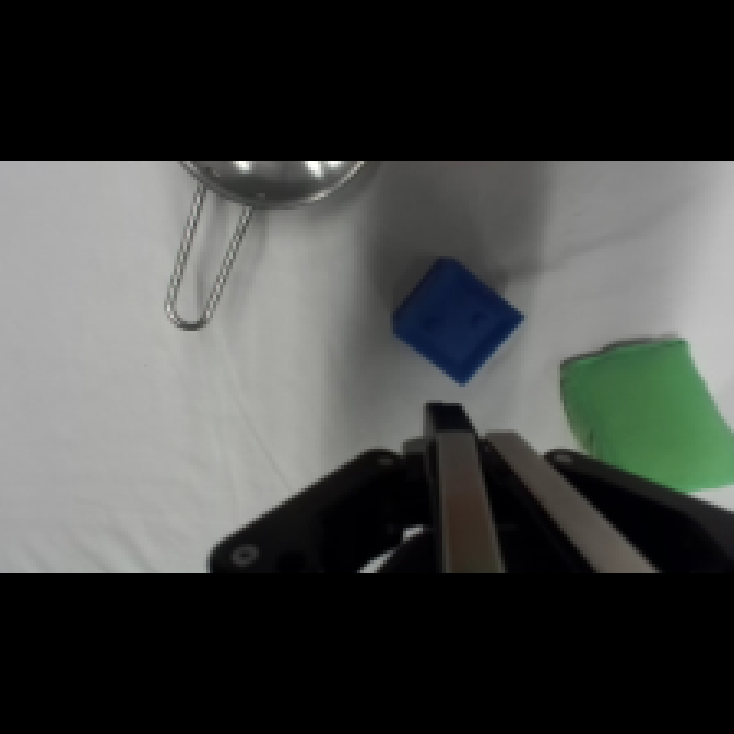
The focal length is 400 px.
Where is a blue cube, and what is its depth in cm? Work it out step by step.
Location: (457, 322)
Edges: (418, 291), (494, 353)
Span in pixels = sqrt((494 - 418)**2 + (353 - 291)**2) = 98 px
Real span ~ 5.8 cm
Depth = focal length * real span / span in pixels = 400 * 5.8 / 98 = 23.7 cm
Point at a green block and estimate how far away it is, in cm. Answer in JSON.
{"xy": [647, 411], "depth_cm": 26.0}
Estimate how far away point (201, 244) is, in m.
0.27
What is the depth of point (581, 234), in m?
0.26
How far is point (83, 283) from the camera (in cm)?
28.3
